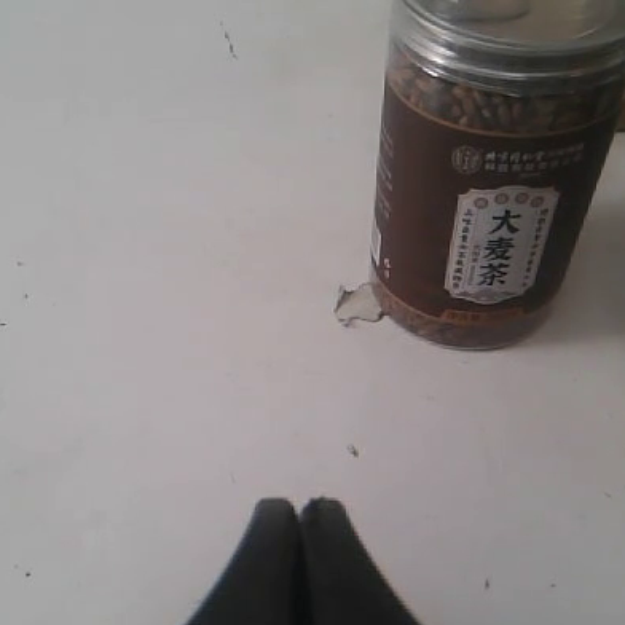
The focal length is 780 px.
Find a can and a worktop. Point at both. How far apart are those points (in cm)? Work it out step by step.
Can: pixel (499, 174), depth ≈ 23.3 cm
Worktop: pixel (19, 241), depth ≈ 34.1 cm
Gap across the image ≈ 17.9 cm
Depth gap = 34.1 − 23.3 = 10.8 cm
Distance = √(gap across the image² + depth gap²) = √(17.9² + 10.8²) = 20.9 cm
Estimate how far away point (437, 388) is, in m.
0.284
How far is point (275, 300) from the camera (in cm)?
31.5
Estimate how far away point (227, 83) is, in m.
0.427
